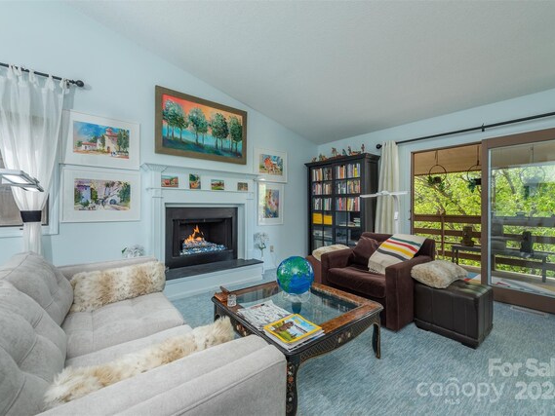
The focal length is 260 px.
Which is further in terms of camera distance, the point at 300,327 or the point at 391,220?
the point at 391,220

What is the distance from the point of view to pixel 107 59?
2.95 metres

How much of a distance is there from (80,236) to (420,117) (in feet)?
15.1

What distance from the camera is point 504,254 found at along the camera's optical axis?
121 inches

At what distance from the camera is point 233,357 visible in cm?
89

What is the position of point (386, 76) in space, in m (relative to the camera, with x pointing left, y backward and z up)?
(-1.23, -2.89, 1.49)

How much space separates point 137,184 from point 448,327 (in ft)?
11.7

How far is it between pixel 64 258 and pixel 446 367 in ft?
11.8

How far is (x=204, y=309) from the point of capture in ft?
9.12

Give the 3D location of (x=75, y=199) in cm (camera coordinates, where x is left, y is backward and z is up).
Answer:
(219, -277, 9)

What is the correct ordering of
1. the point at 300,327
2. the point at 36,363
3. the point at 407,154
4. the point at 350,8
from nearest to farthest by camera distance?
the point at 36,363 → the point at 300,327 → the point at 350,8 → the point at 407,154

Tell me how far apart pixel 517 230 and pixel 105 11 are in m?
5.21

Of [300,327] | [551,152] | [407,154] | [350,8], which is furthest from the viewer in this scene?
[407,154]

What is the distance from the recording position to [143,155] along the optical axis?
126 inches

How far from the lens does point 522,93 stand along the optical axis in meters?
2.87

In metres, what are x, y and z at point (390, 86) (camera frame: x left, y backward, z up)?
(-1.35, -3.04, 1.45)

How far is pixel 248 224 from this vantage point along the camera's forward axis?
160 inches

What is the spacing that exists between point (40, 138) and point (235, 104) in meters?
2.41

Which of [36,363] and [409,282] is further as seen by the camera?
[409,282]

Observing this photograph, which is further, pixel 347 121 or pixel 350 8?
pixel 347 121

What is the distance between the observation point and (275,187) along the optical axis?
4504 millimetres

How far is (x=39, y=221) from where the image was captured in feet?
8.07

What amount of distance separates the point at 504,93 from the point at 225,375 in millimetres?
3897
